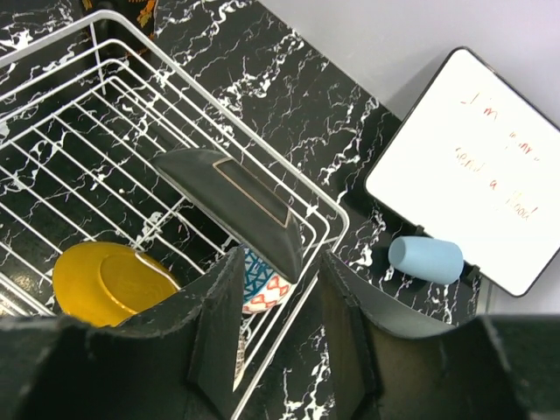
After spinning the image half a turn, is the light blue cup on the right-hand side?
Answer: No
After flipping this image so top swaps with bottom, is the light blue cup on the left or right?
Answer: Right
